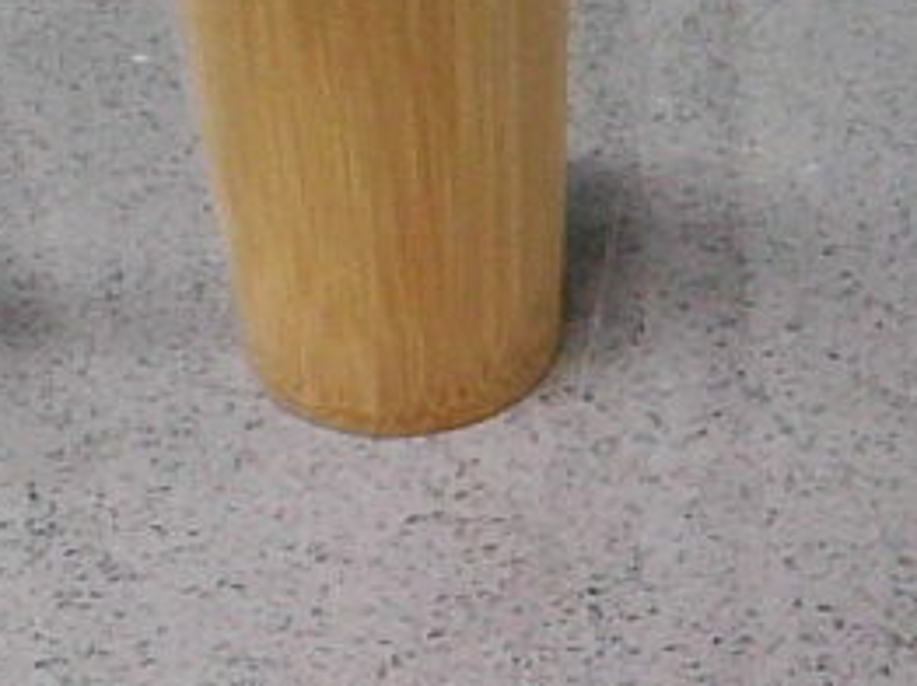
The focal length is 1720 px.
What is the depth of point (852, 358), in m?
0.413
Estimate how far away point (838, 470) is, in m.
0.385
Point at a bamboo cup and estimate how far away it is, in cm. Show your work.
Position in the image: (418, 323)
Edge pixels: (197, 87), (565, 87)
Size in pixels = 565 - 197 = 368 px
Actual size ≈ 7.6 cm
Distance from the camera = focal length * actual size / size in pixels = 1720 * 7.6 / 368 = 35.5 cm
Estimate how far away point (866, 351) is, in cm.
41.5
